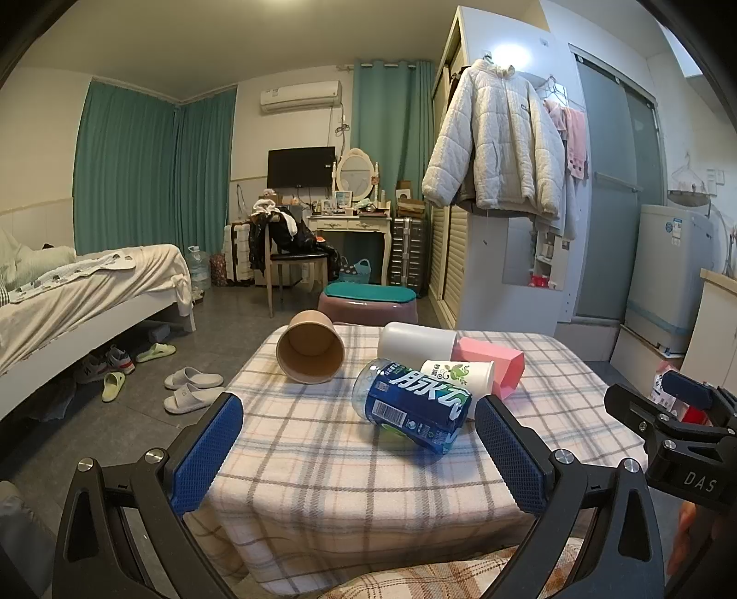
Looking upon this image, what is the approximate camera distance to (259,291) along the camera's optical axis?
2.62m

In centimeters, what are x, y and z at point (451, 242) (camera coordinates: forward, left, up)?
(193.4, -67.4, 52.9)

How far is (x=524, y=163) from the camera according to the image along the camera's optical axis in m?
0.91

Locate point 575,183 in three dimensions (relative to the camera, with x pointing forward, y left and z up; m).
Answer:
(1.016, -1.113, 0.679)

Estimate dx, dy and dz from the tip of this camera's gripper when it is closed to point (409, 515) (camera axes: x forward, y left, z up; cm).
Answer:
(5.6, -4.2, -12.8)

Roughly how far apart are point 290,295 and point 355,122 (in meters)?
1.89

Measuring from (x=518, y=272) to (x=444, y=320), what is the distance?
598 mm

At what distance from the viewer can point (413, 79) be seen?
2.15 meters

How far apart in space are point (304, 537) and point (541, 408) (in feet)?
1.05

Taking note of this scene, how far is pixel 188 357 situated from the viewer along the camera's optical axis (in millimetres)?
1375

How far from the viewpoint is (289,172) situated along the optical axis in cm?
265.5

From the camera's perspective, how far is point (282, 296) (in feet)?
7.92

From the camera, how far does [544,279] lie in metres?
1.37

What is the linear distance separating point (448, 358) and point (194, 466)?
32.1 centimetres

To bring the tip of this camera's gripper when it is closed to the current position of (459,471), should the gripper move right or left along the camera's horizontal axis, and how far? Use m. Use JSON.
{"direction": "right", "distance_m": 0.096}

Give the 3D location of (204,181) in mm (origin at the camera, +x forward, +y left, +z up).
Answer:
(2873, 1920, 1674)

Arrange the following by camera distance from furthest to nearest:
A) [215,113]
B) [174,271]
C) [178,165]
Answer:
[178,165] → [215,113] → [174,271]

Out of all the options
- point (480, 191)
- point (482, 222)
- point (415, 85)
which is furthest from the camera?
point (415, 85)

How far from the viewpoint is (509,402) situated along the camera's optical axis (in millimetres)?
325

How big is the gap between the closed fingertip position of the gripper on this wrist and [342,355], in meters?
0.24

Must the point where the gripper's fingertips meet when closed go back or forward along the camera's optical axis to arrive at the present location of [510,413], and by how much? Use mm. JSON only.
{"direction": "back", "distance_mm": 42}

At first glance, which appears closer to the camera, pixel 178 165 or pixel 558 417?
pixel 558 417

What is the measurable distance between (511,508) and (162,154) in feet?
13.62

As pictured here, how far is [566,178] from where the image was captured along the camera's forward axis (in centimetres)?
99.3

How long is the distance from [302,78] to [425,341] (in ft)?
11.04

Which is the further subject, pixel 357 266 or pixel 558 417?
pixel 357 266

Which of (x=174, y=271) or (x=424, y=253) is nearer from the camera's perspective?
(x=174, y=271)
